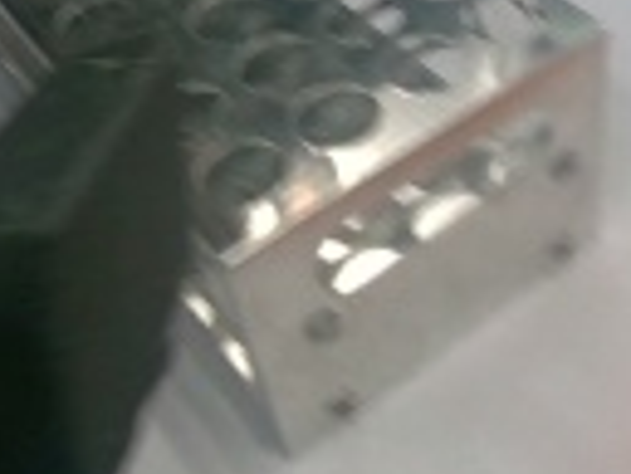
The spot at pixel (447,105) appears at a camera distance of 221 mm.
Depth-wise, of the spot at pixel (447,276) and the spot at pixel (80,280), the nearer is the spot at pixel (80,280).
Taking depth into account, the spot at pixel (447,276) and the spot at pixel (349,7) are 67 mm apart.
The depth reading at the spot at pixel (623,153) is 300 mm.
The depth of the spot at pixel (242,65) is 239 mm.
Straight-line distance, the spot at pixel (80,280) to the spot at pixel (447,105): 156 mm.
